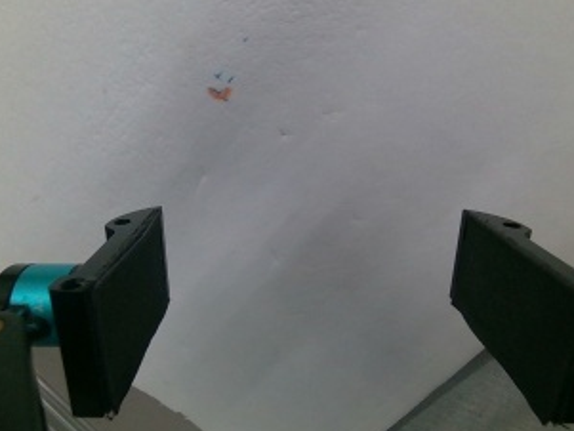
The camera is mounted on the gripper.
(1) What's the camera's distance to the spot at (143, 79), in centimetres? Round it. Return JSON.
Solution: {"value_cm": 16}
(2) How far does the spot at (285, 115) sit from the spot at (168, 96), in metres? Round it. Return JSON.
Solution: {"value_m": 0.05}
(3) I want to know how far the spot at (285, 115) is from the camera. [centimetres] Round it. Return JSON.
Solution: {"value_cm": 16}
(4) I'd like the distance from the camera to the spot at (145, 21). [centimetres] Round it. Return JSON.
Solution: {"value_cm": 16}
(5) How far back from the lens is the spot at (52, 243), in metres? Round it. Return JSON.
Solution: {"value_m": 0.18}
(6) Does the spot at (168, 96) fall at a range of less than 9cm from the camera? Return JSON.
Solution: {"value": false}
